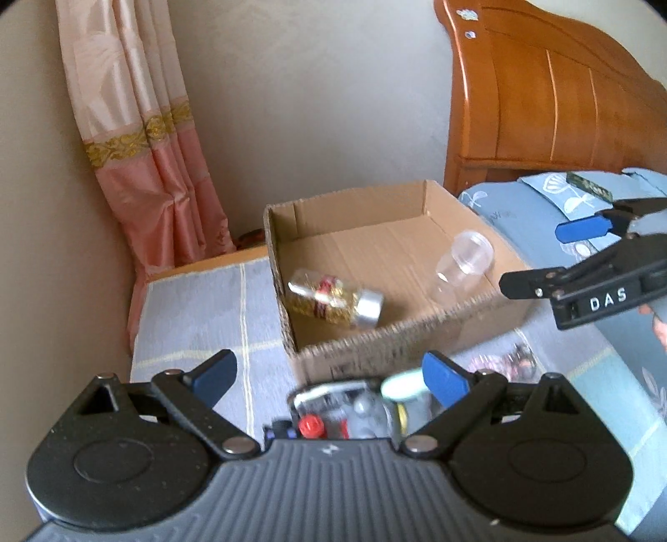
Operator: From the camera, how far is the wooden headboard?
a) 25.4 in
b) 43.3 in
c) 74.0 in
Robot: a
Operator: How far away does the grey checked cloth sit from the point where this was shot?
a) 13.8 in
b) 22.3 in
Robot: a
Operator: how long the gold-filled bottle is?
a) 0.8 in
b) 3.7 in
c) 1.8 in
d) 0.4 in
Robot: b
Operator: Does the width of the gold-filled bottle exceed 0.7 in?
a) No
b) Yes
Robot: b
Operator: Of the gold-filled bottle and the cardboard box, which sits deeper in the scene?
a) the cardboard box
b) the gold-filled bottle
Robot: a
